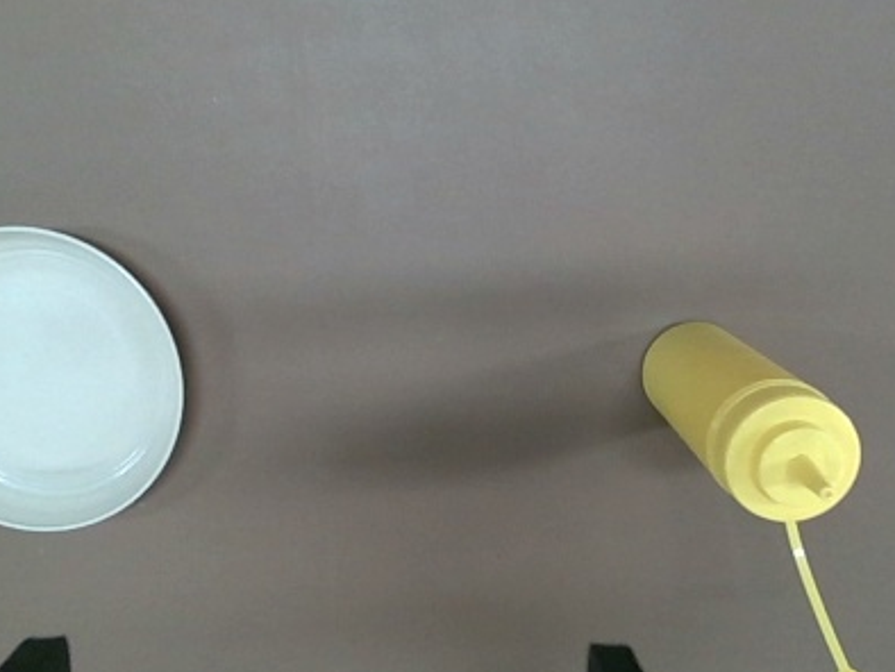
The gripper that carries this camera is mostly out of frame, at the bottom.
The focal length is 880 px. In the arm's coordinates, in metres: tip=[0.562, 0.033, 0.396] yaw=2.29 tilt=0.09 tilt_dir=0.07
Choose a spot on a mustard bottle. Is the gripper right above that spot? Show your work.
Mustard bottle: at (748, 423)
Spot straight below the gripper: (405, 322)
Offset right in the image ≈ 0.160 m
Offset up in the image ≈ -0.021 m
Image right, in the arm's axes = (cos(yaw), sin(yaw)) = (cos(2.29), sin(2.29)) = (-0.659, 0.752)
Image up, in the arm's axes = (-sin(yaw), cos(yaw)) = (-0.752, -0.659)
Move = offset right * image right + offset up * image up = 0.160 * (-0.659, 0.752) + (-0.021) * (-0.752, -0.659) = (-0.090, 0.134) m
Target = tip + move = (0.562, 0.033) + (-0.090, 0.134) = (0.472, 0.167) m
Length of the move = sqrt((-0.090)^2 + 0.134^2) = 0.161 m
Lined up (within 0.02 m)? 0.161 >= 0.02, so no
